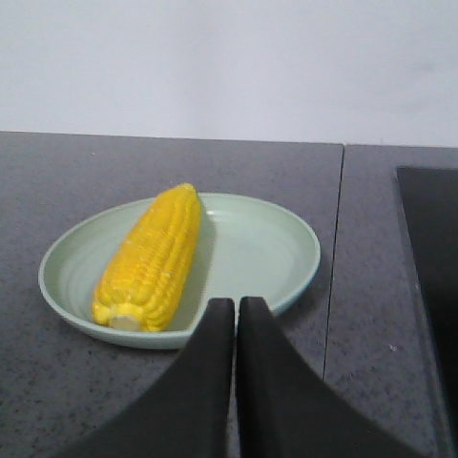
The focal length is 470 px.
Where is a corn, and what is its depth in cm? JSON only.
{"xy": [138, 291], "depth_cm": 26.6}
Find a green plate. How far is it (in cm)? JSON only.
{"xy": [258, 250], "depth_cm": 37.1}
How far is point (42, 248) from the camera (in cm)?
39.6
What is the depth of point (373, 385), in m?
0.247
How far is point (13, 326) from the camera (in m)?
0.301
